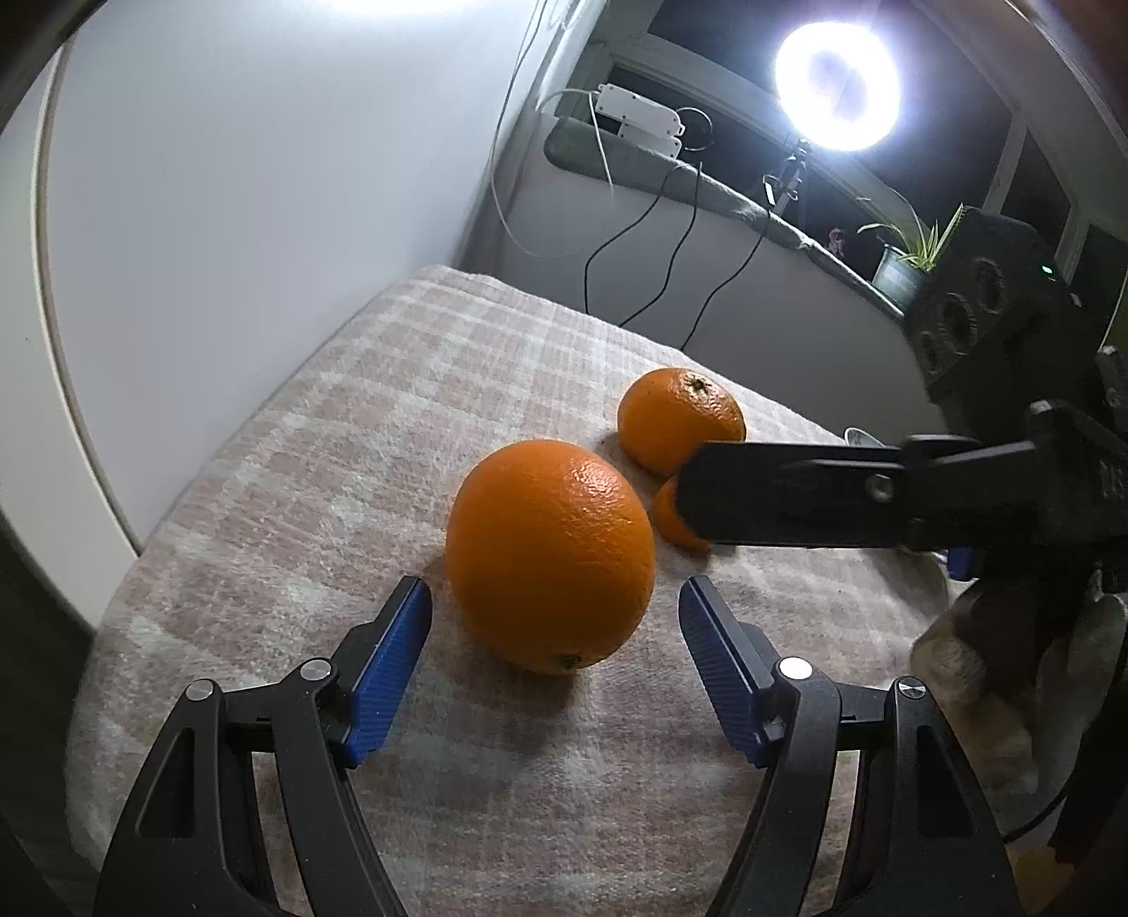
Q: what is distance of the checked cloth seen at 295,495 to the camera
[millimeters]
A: 142 mm
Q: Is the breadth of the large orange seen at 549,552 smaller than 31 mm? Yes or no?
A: no
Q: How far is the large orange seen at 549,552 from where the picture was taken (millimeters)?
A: 101 mm
